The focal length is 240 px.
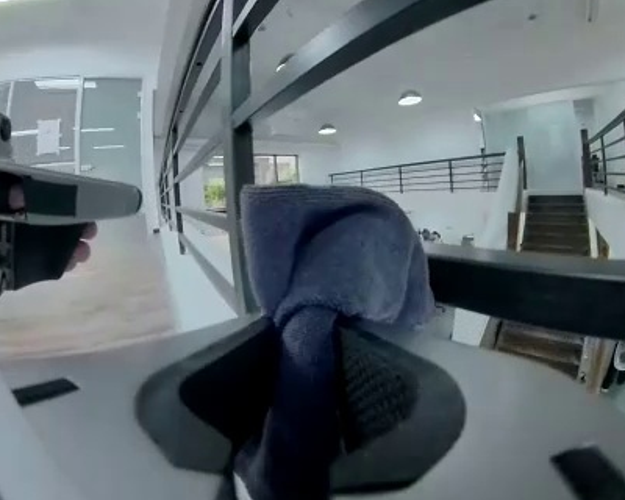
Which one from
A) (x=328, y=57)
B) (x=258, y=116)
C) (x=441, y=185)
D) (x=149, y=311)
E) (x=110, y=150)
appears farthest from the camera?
(x=441, y=185)

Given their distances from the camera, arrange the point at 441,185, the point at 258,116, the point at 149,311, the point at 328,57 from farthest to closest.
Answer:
the point at 441,185, the point at 149,311, the point at 258,116, the point at 328,57

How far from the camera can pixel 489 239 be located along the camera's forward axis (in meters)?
2.427

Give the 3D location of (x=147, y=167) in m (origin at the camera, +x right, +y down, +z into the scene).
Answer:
(-2.489, -1.147, 2.928)

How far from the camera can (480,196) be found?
512.6 cm

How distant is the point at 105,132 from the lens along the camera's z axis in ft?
8.035

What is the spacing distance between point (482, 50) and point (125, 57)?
24.039 ft

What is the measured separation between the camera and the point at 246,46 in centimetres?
32.4

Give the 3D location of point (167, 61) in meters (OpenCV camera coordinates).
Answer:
(-1.777, -2.226, 1.991)

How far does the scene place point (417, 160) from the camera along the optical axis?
643.2 cm

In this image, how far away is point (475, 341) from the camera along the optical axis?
8.216ft

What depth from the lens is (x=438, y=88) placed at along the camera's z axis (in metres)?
4.923

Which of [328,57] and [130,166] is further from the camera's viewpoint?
[130,166]

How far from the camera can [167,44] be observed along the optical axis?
5.468 feet

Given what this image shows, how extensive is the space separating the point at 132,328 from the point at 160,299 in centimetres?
25.7

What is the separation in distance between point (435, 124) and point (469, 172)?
171.2 centimetres

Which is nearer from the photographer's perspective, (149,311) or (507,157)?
(149,311)

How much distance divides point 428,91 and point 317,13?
3838mm

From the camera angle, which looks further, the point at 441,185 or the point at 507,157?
the point at 441,185

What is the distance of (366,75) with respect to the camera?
213.09 inches

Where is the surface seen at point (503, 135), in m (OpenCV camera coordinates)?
(5.638, -3.025, 5.286)

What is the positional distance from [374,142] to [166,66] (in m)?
6.784

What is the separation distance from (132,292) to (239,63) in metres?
1.268
